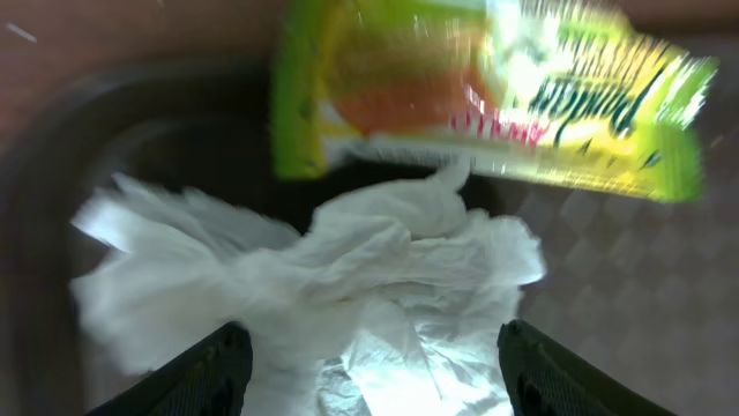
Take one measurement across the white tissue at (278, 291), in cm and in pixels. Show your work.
True size ≈ 12.9 cm
Opposite edges: (74, 294), (517, 289)
Apparent size = √((517 − 74)² + (294 − 289)²) = 443 px
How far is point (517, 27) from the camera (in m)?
0.10
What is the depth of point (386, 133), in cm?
10.6
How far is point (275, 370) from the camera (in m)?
0.10
